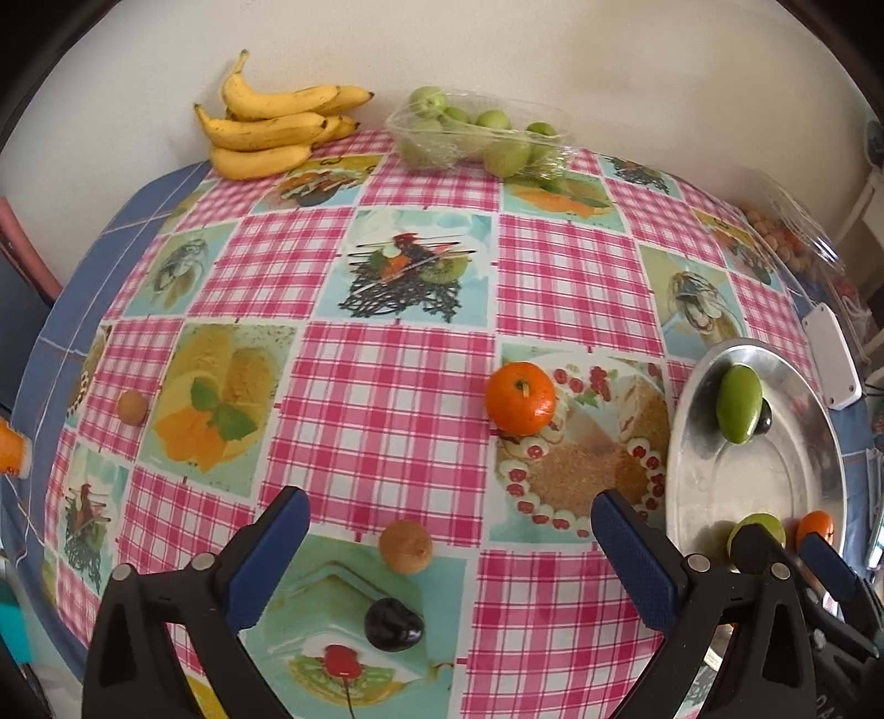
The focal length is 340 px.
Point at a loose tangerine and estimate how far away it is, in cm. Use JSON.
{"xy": [521, 397], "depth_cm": 15.7}
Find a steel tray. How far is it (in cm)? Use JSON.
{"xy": [691, 470], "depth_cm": 16.6}
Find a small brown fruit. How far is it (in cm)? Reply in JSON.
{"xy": [405, 546], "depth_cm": 13.5}
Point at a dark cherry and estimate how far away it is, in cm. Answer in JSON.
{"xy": [394, 624], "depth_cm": 12.1}
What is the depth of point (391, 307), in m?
0.21
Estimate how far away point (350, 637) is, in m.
0.13
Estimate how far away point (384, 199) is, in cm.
26.2
